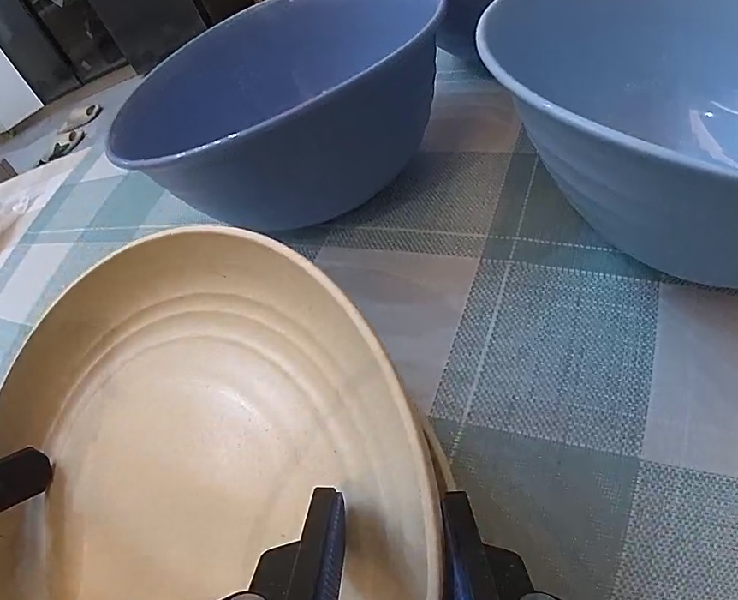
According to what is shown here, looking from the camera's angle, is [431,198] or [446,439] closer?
[446,439]

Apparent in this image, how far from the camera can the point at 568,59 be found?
0.209 metres

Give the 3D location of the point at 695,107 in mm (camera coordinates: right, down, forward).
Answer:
(161, -104, 216)

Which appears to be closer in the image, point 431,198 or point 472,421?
point 472,421

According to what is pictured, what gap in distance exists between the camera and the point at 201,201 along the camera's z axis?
0.737ft

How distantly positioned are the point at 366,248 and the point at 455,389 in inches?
3.56

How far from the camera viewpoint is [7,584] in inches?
6.16

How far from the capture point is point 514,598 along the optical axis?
0.073 m

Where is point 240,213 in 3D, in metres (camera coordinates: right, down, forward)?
(-0.059, -0.041, 0.233)

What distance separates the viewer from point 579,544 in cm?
14.3

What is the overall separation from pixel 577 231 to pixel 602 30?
4.02 inches

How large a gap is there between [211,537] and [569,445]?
4.98 inches

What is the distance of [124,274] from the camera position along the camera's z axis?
0.181 meters

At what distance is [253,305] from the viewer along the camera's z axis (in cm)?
16.3

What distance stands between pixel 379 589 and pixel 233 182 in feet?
0.521

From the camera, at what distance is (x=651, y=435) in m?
0.155

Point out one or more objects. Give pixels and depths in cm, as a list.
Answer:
- checked worktop (705, 436): 14.8 cm
